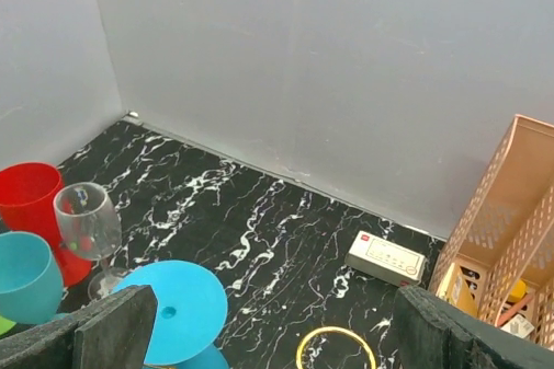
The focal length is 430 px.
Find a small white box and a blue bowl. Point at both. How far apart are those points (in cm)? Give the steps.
Small white box: at (379, 257), depth ≈ 66.8 cm
Blue bowl: at (11, 271), depth ≈ 49.2 cm
Gap across the image ≈ 45.7 cm
Depth gap = 66.8 - 49.2 = 17.6 cm
Total distance = √(gap across the image² + depth gap²) = √(45.7² + 17.6²) = 49.0 cm
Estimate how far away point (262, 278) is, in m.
0.663
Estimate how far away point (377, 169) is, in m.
0.754
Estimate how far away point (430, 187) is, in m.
0.733
